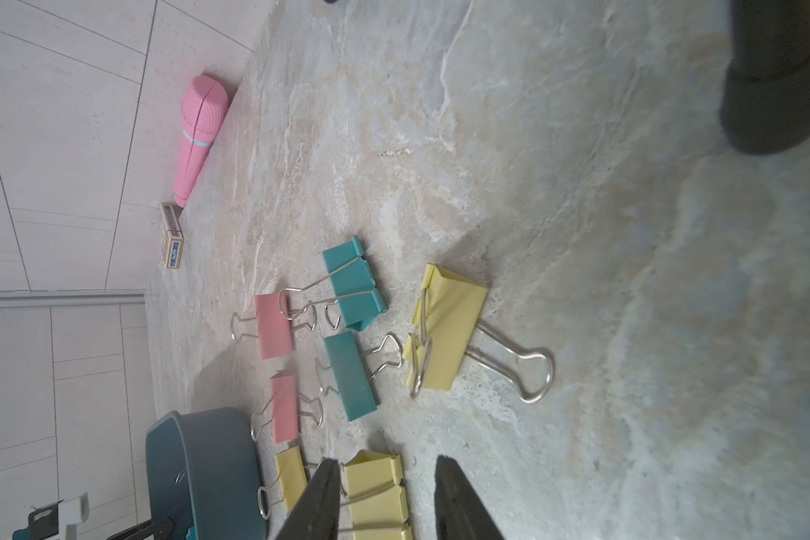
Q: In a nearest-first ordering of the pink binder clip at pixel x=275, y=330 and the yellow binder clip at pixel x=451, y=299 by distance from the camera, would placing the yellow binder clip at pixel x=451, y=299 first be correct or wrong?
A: correct
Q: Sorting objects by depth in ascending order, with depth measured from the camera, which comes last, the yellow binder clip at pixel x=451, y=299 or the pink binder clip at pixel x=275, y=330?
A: the pink binder clip
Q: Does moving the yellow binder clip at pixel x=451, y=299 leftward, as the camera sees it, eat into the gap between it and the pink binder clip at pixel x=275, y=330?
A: yes
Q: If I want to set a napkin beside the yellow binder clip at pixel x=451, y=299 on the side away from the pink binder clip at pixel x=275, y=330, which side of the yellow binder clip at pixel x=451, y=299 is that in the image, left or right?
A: right
